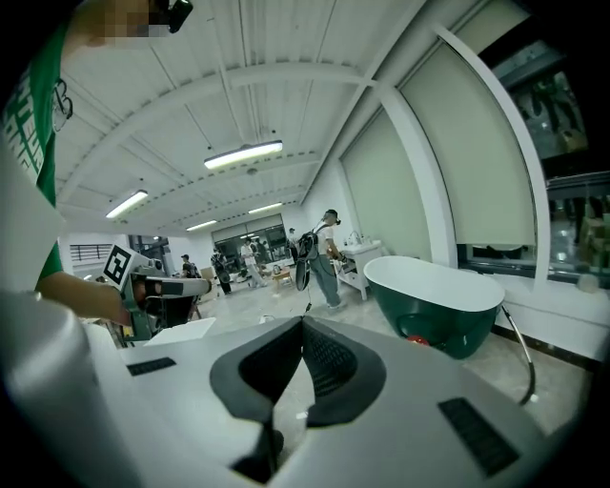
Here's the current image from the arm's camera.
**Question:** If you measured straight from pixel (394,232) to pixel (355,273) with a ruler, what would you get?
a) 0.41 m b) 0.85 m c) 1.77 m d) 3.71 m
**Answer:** b

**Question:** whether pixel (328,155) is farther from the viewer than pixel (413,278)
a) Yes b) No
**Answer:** a

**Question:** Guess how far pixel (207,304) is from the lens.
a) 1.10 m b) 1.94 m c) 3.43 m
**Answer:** c

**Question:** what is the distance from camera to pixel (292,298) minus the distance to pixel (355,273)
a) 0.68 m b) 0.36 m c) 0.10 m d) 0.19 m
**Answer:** a

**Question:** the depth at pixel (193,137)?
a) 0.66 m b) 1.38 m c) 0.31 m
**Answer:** b

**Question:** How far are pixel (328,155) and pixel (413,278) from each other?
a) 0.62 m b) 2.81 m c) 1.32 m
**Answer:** b

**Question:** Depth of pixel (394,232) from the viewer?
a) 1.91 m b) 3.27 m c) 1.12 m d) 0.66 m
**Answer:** a

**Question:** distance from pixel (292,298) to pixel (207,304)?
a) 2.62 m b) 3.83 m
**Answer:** a

